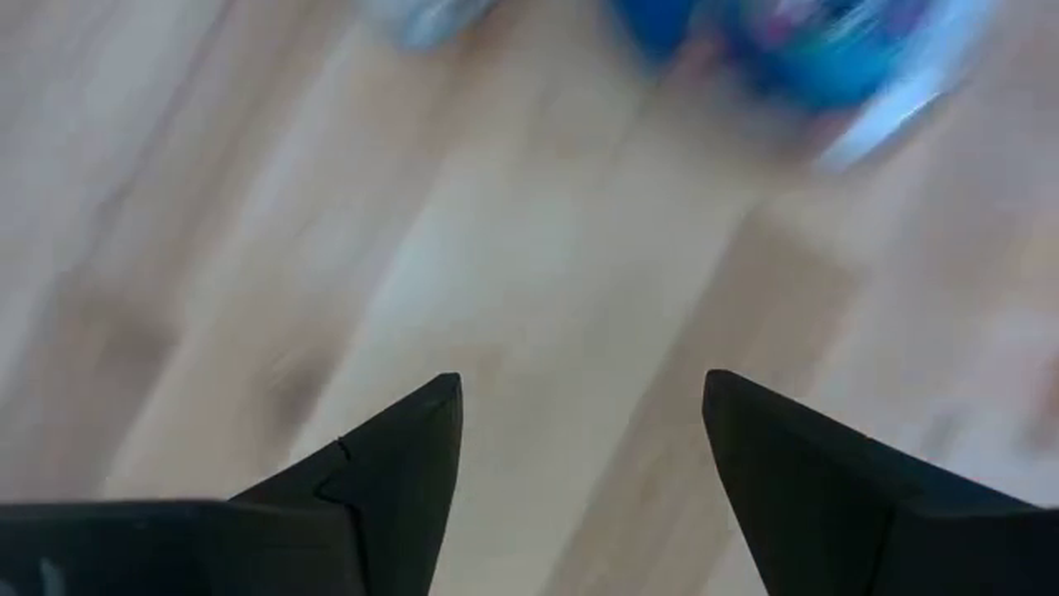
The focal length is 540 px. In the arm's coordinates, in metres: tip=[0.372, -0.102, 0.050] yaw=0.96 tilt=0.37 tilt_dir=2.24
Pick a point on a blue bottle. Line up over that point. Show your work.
Blue bottle: pixel (809, 40)
Going straight down, the gripper lands at: (549, 366)
Offset right in the image ≈ 0.073 m
Offset up in the image ≈ 0.094 m
Image right, in the arm's axes = (cos(yaw), sin(yaw)) = (cos(0.96), sin(0.96)) = (0.574, 0.819)
Image up, in the arm's axes = (-sin(yaw), cos(yaw)) = (-0.819, 0.574)
Move = offset right × image right + offset up × image up = 0.073 × (0.574, 0.819) + 0.094 × (-0.819, 0.574) = (-0.035, 0.114) m
New position = tip + move = (0.372, -0.102) + (-0.035, 0.114) = (0.337, 0.012) m
Length of the move = √((-0.035)² + 0.114²) = 0.119 m
Lined up already (within 0.02 m)? 0.119 ≥ 0.02, so no
